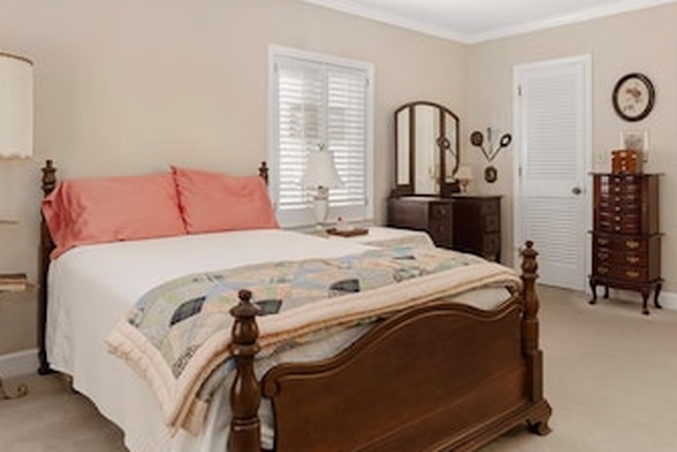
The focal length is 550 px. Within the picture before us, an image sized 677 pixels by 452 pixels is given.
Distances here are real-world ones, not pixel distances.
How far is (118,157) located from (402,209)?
8.28 ft

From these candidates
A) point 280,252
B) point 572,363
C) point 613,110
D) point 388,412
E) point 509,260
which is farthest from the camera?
point 509,260

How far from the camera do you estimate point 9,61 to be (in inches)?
99.6

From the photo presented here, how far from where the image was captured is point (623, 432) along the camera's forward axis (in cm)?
260

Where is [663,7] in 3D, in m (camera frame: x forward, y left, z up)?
(4.42, -2.72, 1.84)

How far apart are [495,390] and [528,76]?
3.90 meters

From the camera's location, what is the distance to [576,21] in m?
4.94

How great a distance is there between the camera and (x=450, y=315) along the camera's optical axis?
7.08ft

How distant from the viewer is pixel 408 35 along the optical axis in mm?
5232

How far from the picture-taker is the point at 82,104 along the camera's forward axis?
330cm

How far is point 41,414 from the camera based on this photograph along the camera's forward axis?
2782 mm

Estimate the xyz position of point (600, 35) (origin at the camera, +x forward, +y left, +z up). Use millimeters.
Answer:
(4811, -2375, 1739)

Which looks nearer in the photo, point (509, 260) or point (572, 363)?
point (572, 363)

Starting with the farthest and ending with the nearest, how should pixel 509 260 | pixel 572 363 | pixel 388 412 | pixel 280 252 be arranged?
pixel 509 260, pixel 572 363, pixel 280 252, pixel 388 412

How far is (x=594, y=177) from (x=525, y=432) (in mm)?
2894

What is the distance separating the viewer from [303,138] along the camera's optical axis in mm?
4465

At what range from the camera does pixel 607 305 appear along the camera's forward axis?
15.7ft

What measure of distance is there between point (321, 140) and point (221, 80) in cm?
104

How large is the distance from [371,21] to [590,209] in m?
2.65

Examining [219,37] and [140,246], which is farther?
[219,37]

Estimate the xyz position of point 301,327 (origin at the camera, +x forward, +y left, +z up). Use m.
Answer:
(1.71, 0.11, -0.29)

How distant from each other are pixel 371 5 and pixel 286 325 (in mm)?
3800

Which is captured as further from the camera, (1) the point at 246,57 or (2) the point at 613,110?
(2) the point at 613,110
